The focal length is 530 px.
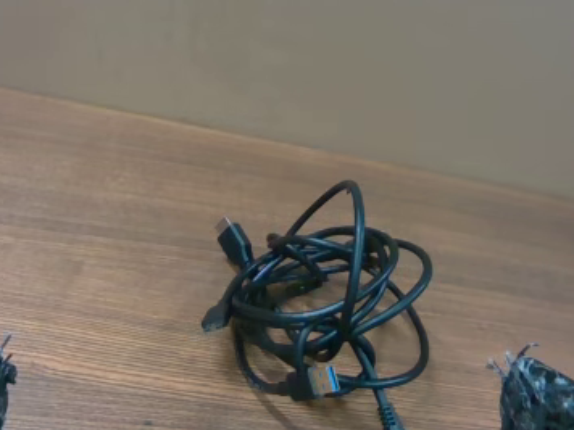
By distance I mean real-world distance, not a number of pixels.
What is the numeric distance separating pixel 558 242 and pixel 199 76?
435 mm

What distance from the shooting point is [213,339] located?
1.095ft

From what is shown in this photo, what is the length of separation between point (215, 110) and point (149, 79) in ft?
0.272

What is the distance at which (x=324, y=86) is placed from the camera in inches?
23.69

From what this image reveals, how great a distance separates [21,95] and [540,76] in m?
0.592

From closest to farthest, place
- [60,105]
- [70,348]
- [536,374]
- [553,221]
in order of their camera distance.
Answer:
[536,374]
[70,348]
[60,105]
[553,221]

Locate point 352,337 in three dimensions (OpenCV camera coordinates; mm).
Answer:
(36, 68, 298)

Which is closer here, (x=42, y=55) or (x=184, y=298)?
(x=184, y=298)

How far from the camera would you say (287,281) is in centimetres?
37.3

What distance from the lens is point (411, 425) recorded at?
31.7 cm

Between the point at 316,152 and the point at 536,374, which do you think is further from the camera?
the point at 316,152

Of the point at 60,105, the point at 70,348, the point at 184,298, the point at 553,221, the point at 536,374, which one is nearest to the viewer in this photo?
the point at 536,374

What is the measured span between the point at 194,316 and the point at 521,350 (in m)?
0.247

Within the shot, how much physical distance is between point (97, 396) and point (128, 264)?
0.113 metres

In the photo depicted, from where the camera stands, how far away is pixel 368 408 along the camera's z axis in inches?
12.60

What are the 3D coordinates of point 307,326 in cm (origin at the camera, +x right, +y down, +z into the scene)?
(1.1, 6.1, 29.0)

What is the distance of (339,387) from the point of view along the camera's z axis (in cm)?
30.0

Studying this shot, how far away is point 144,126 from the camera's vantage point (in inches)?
22.52

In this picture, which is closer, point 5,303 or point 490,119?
point 5,303

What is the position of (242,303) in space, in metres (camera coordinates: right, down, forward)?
(-0.027, 0.052, 0.312)

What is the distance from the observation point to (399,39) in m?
0.578

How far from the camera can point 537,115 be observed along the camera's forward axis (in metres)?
0.636

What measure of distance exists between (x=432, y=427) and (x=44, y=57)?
0.531 metres
